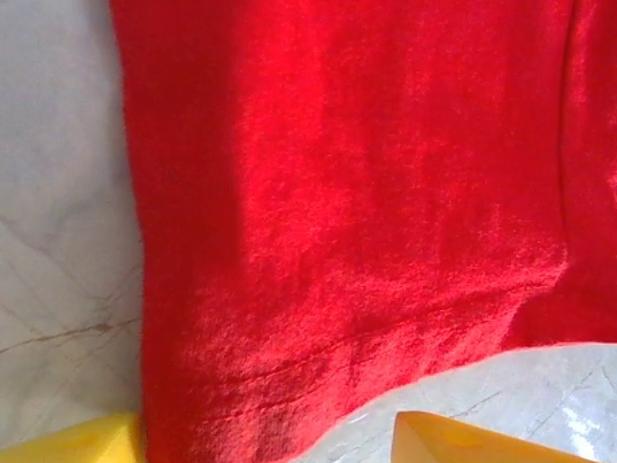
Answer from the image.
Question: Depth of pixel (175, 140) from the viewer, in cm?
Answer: 8.2

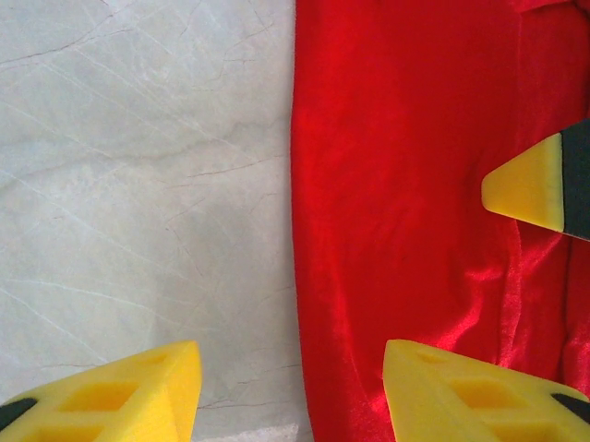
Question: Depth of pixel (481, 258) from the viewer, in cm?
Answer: 16.9

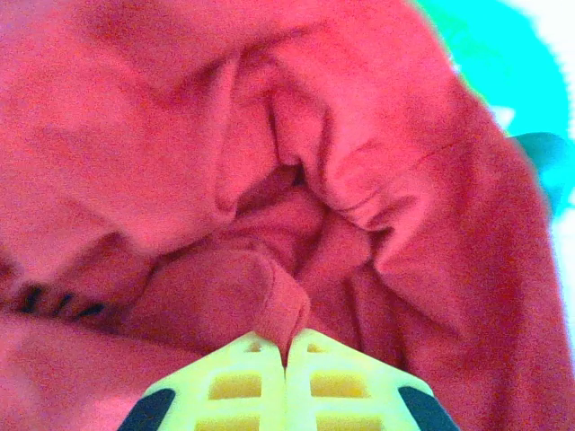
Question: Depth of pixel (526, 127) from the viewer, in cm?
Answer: 20.0

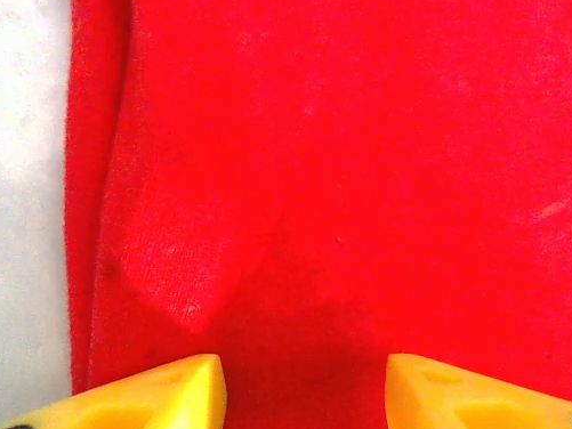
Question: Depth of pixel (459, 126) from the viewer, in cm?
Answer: 10.7

